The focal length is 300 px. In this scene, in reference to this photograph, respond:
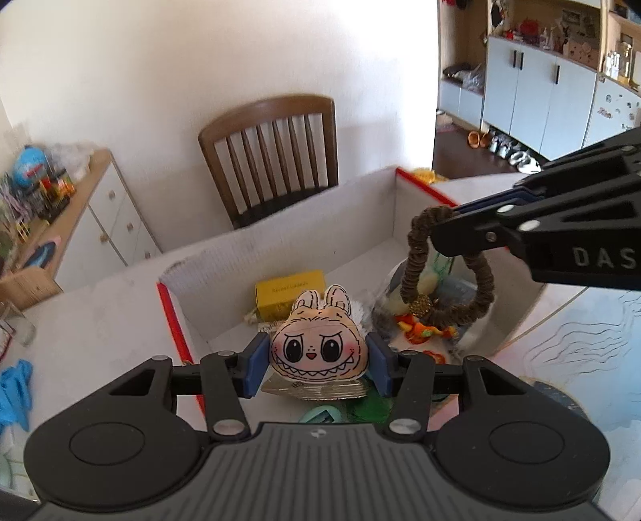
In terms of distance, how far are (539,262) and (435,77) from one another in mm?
1280

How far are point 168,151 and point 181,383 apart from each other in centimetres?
103.0

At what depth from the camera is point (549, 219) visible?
0.076 metres

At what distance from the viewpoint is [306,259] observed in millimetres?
330

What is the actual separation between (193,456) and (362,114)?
3.904 feet

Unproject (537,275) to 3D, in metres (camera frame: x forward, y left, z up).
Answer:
(0.082, -0.075, -0.003)

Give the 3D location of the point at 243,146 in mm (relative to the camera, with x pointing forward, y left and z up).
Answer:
(926, 246, 399)

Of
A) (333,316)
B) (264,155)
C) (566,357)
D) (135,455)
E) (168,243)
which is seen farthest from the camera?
(168,243)

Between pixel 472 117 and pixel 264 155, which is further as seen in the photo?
pixel 472 117

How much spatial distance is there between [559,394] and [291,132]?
1004 mm

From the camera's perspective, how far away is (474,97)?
6.715 ft

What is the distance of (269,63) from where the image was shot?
806 millimetres

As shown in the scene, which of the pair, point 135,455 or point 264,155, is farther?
point 264,155

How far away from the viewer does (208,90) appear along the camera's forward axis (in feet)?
2.639

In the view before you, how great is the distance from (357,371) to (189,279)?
0.618 feet

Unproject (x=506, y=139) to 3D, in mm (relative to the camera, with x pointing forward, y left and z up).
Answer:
(1954, -1570, 1052)

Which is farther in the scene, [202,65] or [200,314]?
[202,65]

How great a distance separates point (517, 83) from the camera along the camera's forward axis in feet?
5.079

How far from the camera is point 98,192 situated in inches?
26.77

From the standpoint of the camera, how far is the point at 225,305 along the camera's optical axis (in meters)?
0.300

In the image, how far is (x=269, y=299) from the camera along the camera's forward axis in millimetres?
288

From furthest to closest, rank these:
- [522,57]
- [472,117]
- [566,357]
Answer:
1. [472,117]
2. [522,57]
3. [566,357]

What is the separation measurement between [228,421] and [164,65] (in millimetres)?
1018
